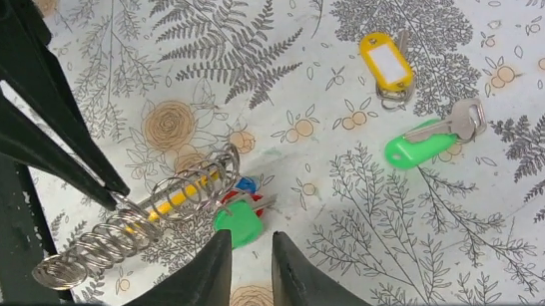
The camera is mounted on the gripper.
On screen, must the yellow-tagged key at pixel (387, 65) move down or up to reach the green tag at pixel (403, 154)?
down
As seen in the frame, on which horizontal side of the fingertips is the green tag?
right
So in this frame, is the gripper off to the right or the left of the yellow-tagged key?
left
